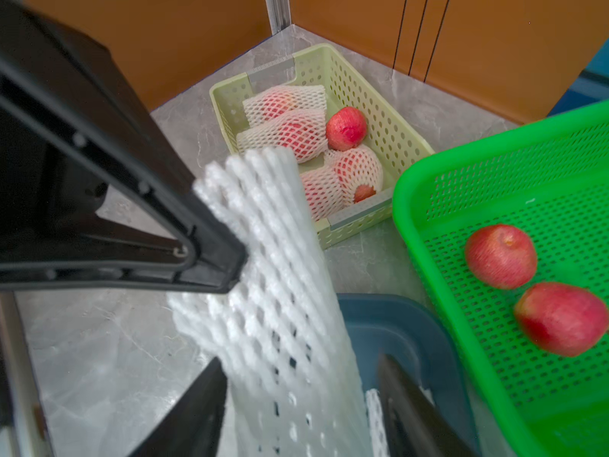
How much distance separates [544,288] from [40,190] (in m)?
0.35

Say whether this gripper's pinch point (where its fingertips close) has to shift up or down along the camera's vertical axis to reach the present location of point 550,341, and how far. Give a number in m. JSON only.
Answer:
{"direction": "down", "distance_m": 0.044}

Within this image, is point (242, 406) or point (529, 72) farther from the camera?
point (529, 72)

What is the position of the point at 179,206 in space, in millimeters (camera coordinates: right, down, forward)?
(-37, -6, 75)

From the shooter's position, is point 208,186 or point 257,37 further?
point 257,37

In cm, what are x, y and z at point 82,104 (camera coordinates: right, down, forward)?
(-5.3, -2.8, 6.1)

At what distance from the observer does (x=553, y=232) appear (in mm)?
314

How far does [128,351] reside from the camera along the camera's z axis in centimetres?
30.8

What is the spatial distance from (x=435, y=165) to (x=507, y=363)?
198 millimetres

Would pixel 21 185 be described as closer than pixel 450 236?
Yes

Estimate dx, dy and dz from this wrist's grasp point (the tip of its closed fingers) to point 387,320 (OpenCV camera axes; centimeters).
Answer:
(9.0, 4.4, 18.5)

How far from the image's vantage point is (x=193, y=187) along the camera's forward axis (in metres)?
0.08

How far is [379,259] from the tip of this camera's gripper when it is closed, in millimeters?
250

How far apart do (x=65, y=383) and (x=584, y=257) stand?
615 millimetres

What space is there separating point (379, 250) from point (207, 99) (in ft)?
1.47

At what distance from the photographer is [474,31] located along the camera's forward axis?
40.0 cm

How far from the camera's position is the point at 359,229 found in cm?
33.5

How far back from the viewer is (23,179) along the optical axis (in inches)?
2.94

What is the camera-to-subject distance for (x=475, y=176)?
29.3 cm

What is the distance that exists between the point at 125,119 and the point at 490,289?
35.4cm

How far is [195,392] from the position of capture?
6.8 cm

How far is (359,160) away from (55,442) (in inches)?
17.36

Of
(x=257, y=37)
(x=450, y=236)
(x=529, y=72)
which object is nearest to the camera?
(x=450, y=236)

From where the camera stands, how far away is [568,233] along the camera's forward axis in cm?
31.1

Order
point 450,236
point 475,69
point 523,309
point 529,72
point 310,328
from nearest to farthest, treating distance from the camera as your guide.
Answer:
point 310,328
point 523,309
point 450,236
point 529,72
point 475,69

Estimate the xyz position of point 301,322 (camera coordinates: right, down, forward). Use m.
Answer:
(-0.001, 0.030, 0.089)

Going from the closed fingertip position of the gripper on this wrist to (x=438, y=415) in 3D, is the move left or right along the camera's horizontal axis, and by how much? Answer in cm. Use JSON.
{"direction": "right", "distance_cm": 3.1}
